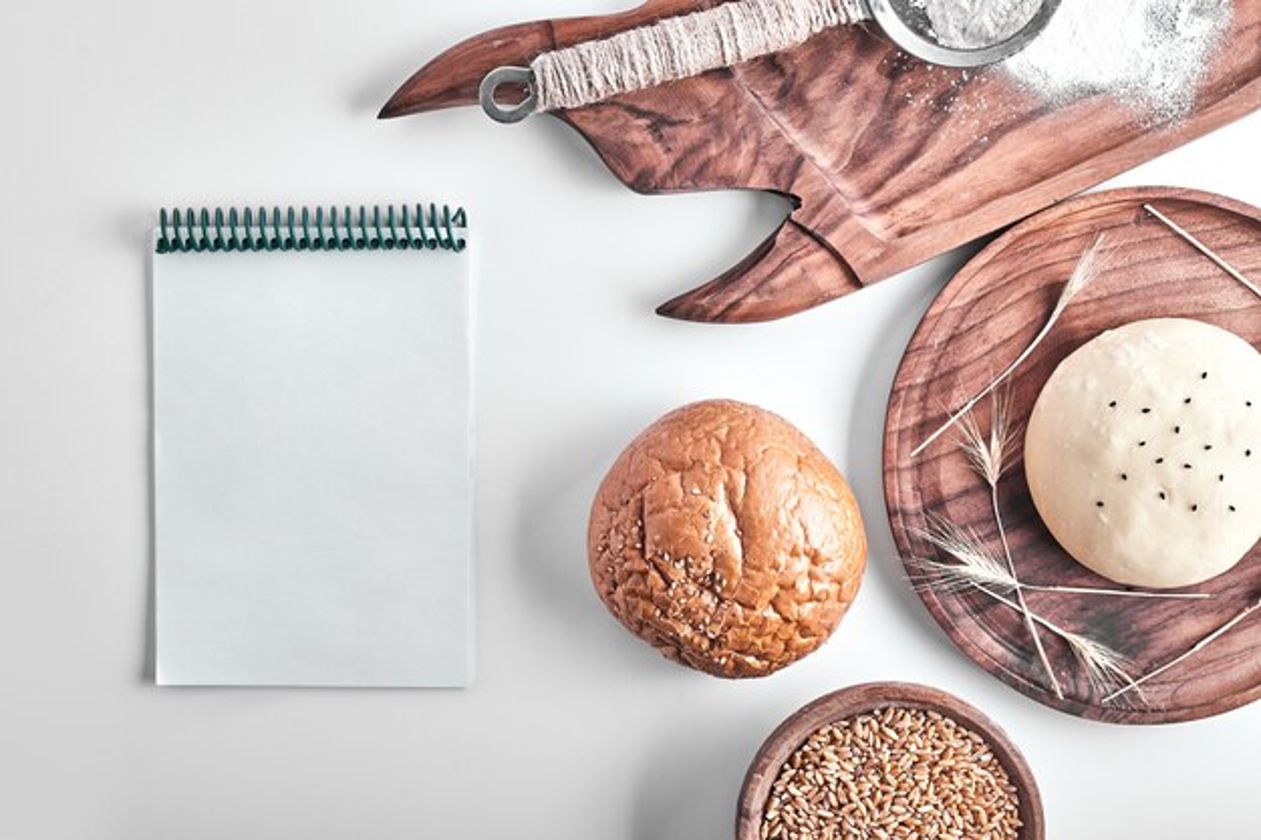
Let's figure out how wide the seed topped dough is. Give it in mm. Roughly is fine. 111
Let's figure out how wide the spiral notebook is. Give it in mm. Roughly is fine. 137
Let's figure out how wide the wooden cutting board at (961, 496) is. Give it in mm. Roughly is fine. 223
